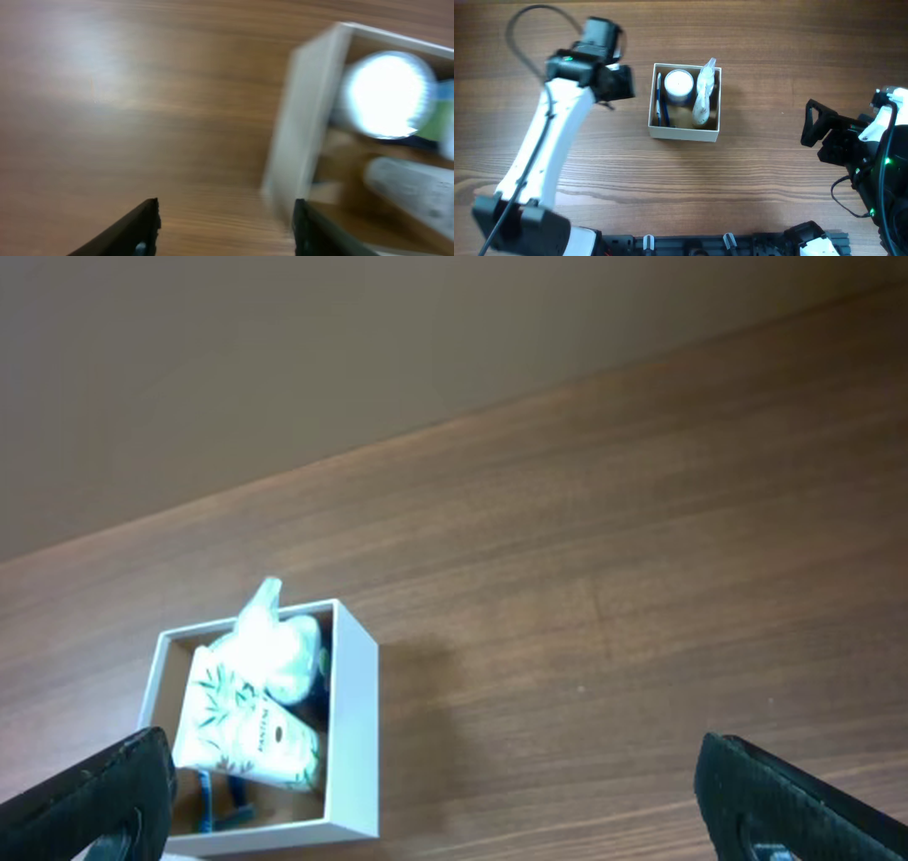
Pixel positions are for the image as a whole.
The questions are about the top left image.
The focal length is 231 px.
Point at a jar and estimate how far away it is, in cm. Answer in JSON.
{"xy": [386, 93], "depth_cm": 20.6}
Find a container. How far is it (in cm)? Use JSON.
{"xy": [305, 135], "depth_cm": 20.6}
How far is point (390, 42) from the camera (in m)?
0.189
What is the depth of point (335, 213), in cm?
29.0
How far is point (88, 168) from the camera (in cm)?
27.6
